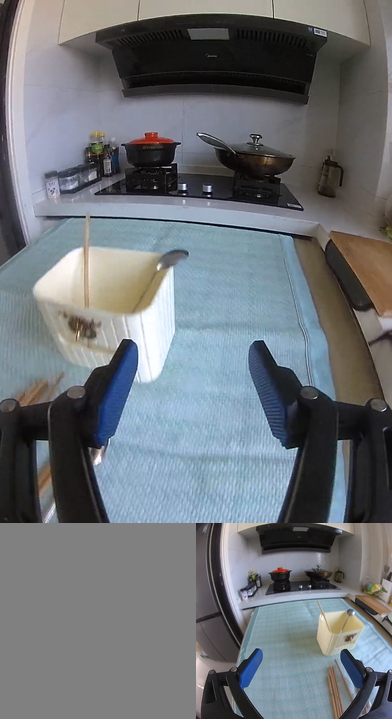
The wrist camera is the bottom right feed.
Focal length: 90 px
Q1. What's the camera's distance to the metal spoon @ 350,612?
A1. Depth: 352 mm.

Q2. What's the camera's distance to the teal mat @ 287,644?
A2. Depth: 409 mm.

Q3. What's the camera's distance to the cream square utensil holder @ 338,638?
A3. Depth: 270 mm.

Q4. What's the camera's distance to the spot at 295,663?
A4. Depth: 327 mm.

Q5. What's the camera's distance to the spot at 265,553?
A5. Depth: 870 mm.

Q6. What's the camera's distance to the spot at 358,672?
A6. Depth: 58 mm.

